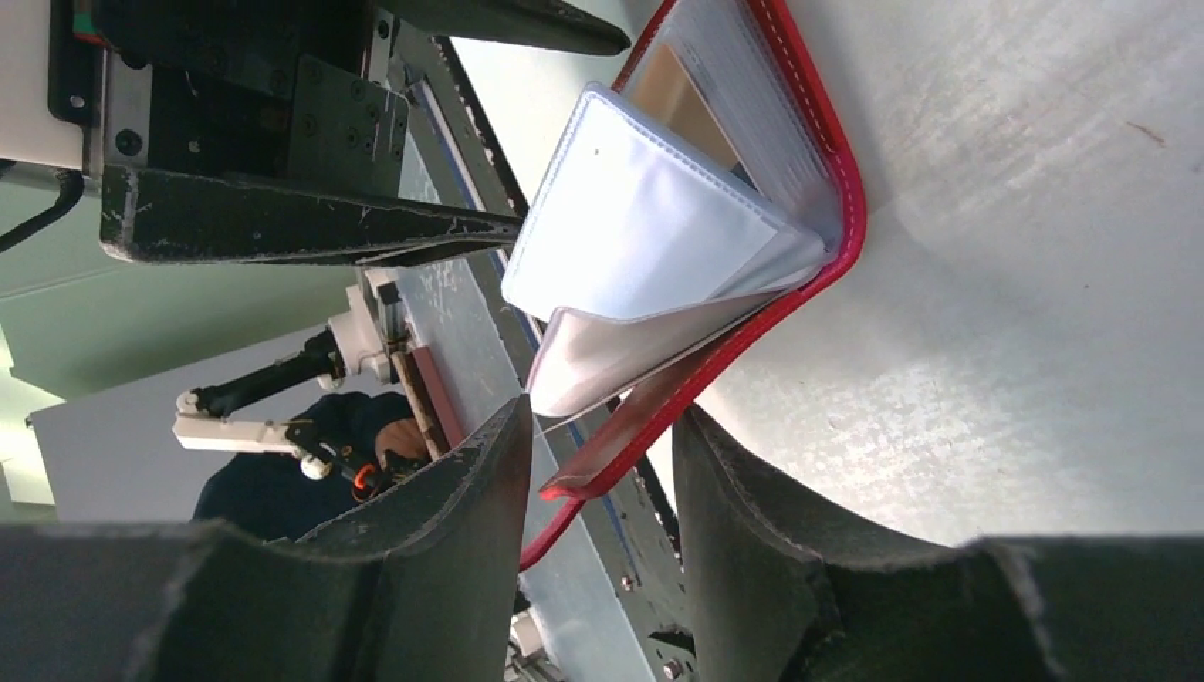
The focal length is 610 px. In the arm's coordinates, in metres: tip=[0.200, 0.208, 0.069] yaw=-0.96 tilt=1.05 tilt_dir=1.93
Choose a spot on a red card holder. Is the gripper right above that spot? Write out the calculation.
Red card holder: at (666, 391)
Going straight down, the gripper lands at: (684, 375)
Error right in the image ~ 0.005 m (measured parallel to the ground, though from here the point appears left of the landing spot)
Error up in the image ~ 0.004 m
Image right, in the arm's axes = (cos(yaw), sin(yaw)) = (cos(-0.96), sin(-0.96)) = (0.574, -0.819)
Image up, in the arm's axes = (-sin(yaw), cos(yaw)) = (0.819, 0.574)
Move = error right * image right + error up * image up = 0.005 * (0.574, -0.819) + 0.004 * (0.819, 0.574) = (0.006, -0.002) m
Target = tip + move = (0.200, 0.208) + (0.006, -0.002) = (0.206, 0.206) m
Length of the move = sqrt(0.006**2 + (-0.002)**2) = 0.006 m
Lined up (within 0.02 m)? 0.006 < 0.02, so yes
